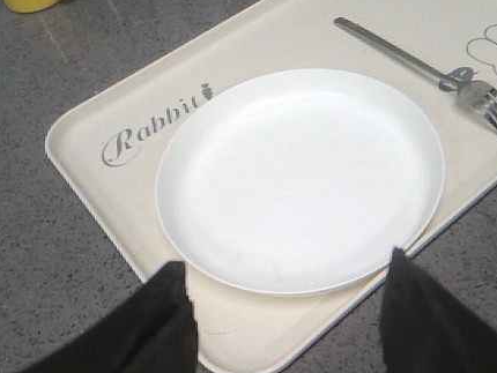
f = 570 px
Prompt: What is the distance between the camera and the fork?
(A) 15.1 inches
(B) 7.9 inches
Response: A

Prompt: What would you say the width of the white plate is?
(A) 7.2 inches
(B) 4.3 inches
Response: A

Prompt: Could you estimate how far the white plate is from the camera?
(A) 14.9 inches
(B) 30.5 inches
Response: A

